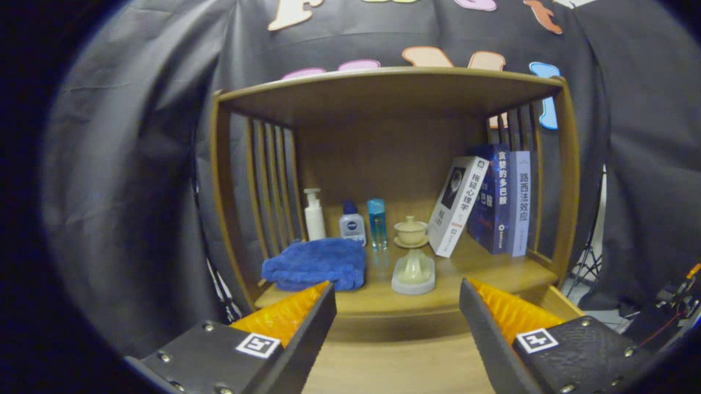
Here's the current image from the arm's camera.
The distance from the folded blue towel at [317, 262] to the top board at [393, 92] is 0.356m.
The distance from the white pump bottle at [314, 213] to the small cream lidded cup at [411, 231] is 0.243m.
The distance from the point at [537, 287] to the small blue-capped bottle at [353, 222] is 0.442m.
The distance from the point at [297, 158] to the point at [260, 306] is 0.458m.
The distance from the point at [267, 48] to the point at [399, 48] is 0.480m.
